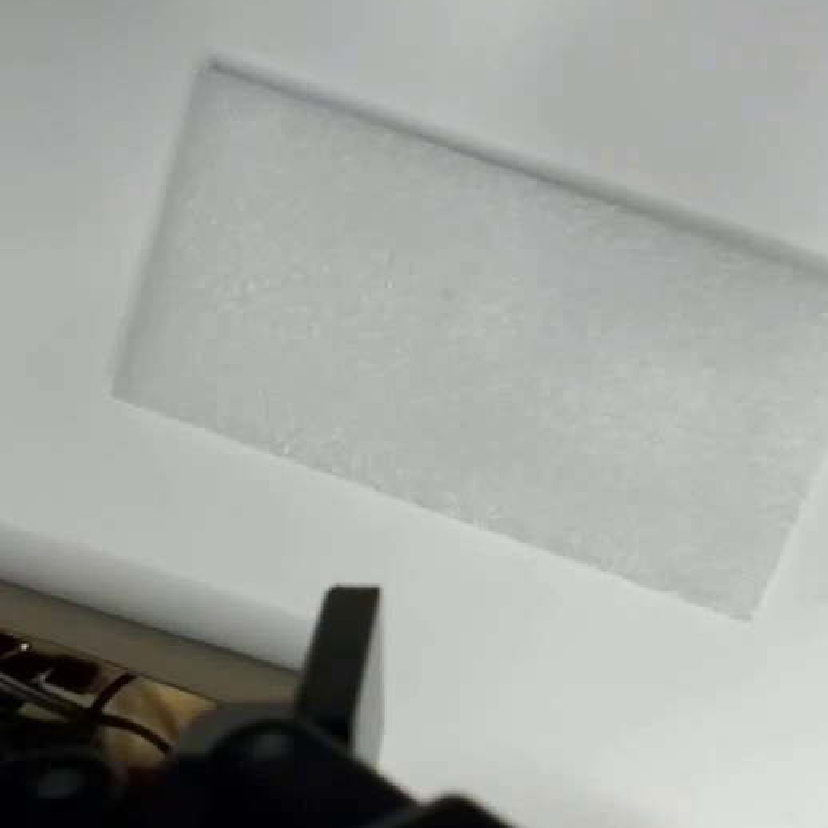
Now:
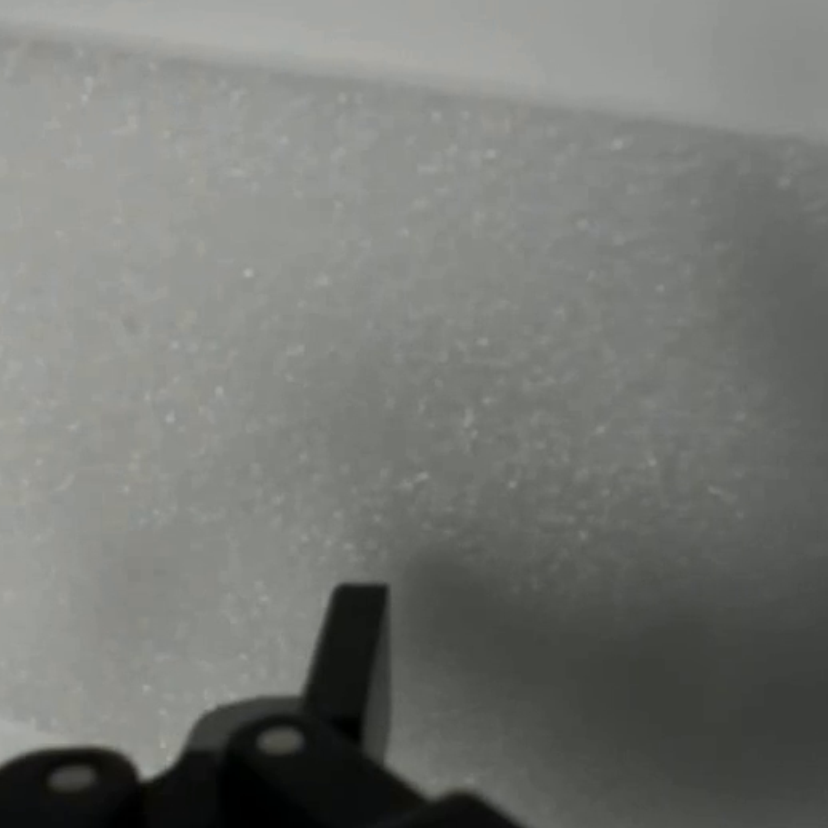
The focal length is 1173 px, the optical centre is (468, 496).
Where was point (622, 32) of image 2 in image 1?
[722, 197]
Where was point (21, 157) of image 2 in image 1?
[387, 195]
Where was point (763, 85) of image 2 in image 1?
[783, 235]
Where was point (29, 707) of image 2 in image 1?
[362, 485]
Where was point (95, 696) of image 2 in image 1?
[402, 482]
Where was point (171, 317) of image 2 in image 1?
[468, 295]
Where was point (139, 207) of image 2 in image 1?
[456, 235]
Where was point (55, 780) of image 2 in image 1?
on the gripper
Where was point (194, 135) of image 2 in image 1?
[492, 203]
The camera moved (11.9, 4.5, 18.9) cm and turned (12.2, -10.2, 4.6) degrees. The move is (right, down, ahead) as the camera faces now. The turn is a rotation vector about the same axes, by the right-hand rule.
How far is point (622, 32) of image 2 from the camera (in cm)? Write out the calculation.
Match in image 1: (722, 197)
Lens distortion: small
With the camera's turn undone = (722, 197) rotated by (-12.2, 10.2, -4.6) degrees = (924, 416)
Shift in y = 416 - 32 = 384 px
Pixels from centre = 416 - 496 = -80 px
Depth = (focal length × move down - pixels from centre × move ahead) / shift = (1173 × 4.5 - (-80) × 18.9) / 384 = (5278.5 - (-1512)) / 384 = 6790.5 / 384 = 17.7 cm
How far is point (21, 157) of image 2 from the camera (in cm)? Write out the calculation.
Match in image 1: (387, 195)
Lens distortion: small
With the camera's turn undone = (387, 195) rotated by (-12.2, 10.2, -4.6) degrees = (583, 450)
Shift in x = 583 - 21 = 562 px
Pixels from centre = 583 - 468 = 115 px
Depth = (focal length × move right - pixels from centre × move ahead) / shift = (1173 × 11.9 - 115 × 18.9) / 562 = (13958.7 - 2173.5) / 562 = 11785.2 / 562 = 21.0 cm
